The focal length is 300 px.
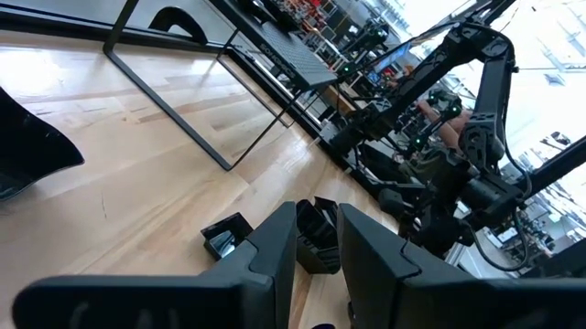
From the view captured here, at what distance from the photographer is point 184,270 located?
25.4cm

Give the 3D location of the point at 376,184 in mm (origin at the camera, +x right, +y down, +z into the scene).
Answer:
(215, 45, 782)

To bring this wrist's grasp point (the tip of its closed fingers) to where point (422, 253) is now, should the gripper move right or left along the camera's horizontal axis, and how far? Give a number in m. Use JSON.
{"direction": "right", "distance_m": 0.020}

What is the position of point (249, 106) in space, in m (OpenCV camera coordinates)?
(-0.097, -0.129, 0.629)

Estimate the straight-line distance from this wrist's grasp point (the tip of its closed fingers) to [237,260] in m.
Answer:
0.052

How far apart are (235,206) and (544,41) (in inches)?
190.55

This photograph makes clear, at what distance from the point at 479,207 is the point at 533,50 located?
4484 millimetres

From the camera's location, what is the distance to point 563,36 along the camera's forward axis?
11.659 feet

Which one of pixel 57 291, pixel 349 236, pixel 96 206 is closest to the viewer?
pixel 57 291

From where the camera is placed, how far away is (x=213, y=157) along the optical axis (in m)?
0.401

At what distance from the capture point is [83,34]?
376mm

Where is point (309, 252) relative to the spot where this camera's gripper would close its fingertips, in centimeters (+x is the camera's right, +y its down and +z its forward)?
(0.7, 8.3, 24.4)

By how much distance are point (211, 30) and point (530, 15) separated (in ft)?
15.103

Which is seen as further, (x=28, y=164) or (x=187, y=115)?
(x=187, y=115)

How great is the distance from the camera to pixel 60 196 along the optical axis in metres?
0.223

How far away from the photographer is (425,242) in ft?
1.676

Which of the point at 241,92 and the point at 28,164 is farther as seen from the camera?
the point at 241,92

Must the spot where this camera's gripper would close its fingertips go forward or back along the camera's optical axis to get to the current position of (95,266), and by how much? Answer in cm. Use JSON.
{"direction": "forward", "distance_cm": 9.8}

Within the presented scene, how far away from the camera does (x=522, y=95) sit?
3762mm

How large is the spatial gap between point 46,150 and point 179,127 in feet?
0.619

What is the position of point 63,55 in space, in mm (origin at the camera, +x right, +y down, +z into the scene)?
(-263, -127, 332)

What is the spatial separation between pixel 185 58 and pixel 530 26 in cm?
471.5

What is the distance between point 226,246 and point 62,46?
303 mm

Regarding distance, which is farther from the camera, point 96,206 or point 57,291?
point 96,206

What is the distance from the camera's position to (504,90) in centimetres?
54.8

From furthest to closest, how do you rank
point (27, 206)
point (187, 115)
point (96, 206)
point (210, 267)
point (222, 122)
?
point (222, 122)
point (187, 115)
point (210, 267)
point (96, 206)
point (27, 206)

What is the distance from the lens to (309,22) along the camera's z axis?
11.257ft
